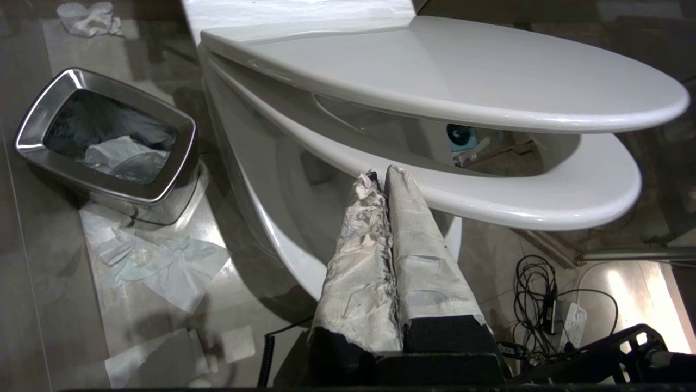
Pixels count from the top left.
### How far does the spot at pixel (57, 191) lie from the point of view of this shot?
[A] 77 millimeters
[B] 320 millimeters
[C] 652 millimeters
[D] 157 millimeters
[C] 652 millimeters

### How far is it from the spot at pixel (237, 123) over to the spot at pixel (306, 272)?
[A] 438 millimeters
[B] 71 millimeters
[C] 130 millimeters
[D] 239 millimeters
[D] 239 millimeters

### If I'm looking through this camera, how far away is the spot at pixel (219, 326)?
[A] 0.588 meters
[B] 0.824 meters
[B] 0.824 meters

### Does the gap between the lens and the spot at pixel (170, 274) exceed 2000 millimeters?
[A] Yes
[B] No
[B] No

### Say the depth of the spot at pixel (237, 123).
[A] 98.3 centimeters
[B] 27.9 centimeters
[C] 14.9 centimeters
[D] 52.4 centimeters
[D] 52.4 centimeters

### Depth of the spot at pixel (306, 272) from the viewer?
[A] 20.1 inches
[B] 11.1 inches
[A] 20.1 inches

